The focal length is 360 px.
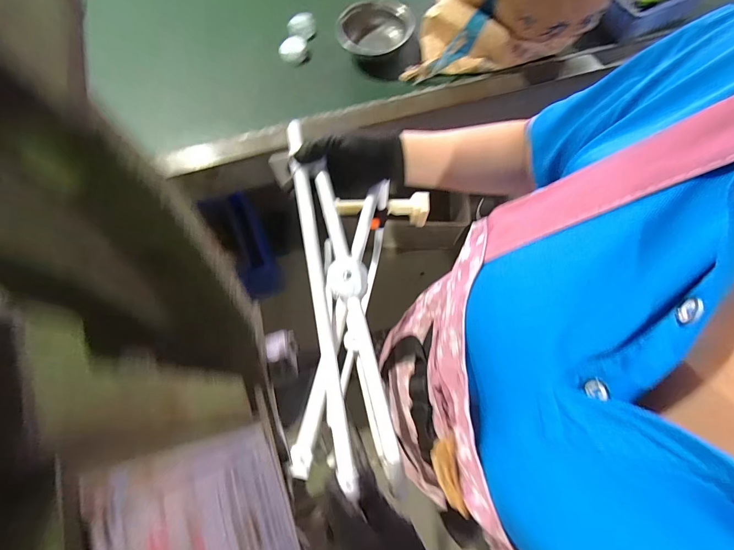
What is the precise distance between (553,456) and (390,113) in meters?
0.66

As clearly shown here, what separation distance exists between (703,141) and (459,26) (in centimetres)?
67.0

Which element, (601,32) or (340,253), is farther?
(601,32)

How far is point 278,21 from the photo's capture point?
4.661ft

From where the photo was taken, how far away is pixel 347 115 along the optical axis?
0.69 m

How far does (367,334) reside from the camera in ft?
1.35

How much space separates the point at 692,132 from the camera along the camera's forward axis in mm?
175

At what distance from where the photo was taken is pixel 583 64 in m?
0.71

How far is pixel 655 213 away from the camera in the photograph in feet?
0.57

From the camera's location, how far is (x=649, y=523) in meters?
0.15

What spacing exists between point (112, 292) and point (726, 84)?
0.29 m

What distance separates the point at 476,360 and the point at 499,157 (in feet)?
0.94

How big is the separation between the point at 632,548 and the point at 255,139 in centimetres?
70.6

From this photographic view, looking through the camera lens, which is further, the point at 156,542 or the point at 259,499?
the point at 259,499

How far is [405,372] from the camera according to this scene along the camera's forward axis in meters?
0.40

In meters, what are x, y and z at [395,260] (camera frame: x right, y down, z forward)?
(0.122, -0.064, 1.563)

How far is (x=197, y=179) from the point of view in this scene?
2.216 feet

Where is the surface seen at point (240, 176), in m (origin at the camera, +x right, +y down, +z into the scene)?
(-0.246, -0.192, 0.704)

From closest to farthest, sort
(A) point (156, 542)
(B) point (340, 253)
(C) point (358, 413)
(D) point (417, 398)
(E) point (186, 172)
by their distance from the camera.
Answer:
1. (A) point (156, 542)
2. (D) point (417, 398)
3. (B) point (340, 253)
4. (E) point (186, 172)
5. (C) point (358, 413)

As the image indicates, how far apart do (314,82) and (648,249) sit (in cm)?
69.8

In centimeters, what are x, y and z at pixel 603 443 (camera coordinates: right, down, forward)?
(10.7, 7.6, 16.4)

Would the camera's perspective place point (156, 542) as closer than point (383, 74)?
Yes

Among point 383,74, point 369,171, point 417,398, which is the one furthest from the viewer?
point 383,74
